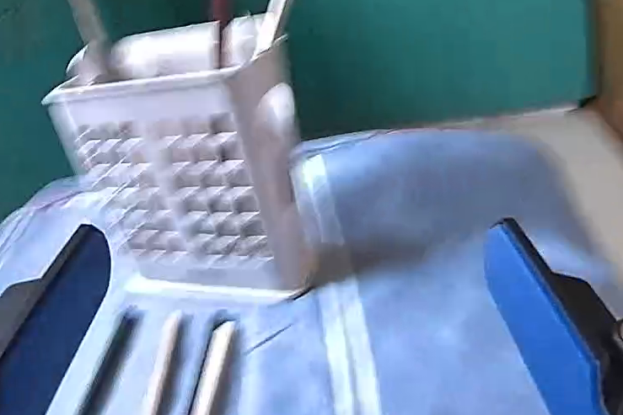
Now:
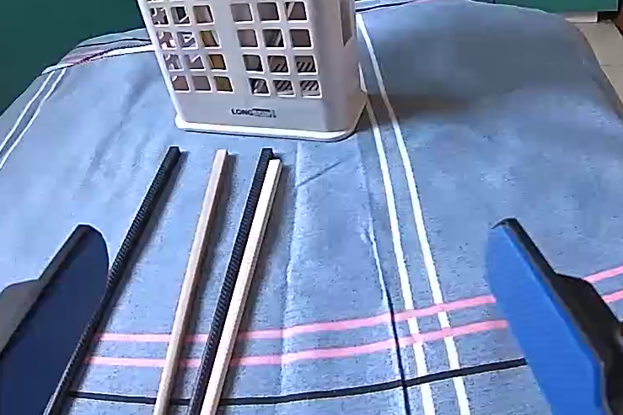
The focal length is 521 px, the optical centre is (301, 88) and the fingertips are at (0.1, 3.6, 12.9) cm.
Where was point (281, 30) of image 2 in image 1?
[225, 196]
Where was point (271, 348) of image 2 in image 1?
out of view
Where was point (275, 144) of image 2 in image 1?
[229, 305]
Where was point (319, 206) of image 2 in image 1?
[269, 373]
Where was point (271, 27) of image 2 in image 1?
[214, 193]
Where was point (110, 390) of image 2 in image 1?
out of view
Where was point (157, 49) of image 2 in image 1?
[106, 211]
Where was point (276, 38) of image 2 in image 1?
[221, 203]
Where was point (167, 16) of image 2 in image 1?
[112, 180]
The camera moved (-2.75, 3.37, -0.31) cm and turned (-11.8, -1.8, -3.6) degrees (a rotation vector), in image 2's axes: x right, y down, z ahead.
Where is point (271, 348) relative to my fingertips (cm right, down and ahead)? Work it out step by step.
Match in image 1: out of view, so can't triangulate
Depth ≈ 20.9 cm
Right of the camera ≈ -1.3 cm
Down from the camera ≈ 11.5 cm
Offset = (right, down, depth) − fingertips = (-1.3, 11.5, 20.9) − (0.1, 3.6, 12.9) = (-1.4, 7.9, 8.0) cm
If I closed now, would that point be between the fingertips? no
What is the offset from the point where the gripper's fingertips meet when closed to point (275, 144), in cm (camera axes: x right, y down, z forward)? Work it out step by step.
Match in image 1: (229, 305)
Lens distortion: too large to triangulate
Depth ≈ 34.3 cm
Right of the camera = (x − centre x) × depth ÷ focal length = (275 − 301) × 34.3 ÷ 521 = -1.7 cm
Down from the camera = (y − centre y) × depth ÷ focal length = (144 − 88) × 34.3 ÷ 521 = 3.7 cm
Offset = (right, down, depth) − fingertips = (-1.7, 3.7, 34.3) − (0.1, 3.6, 12.9) = (-1.8, 0.1, 21.4) cm
If I closed now, would that point be between the fingertips? no
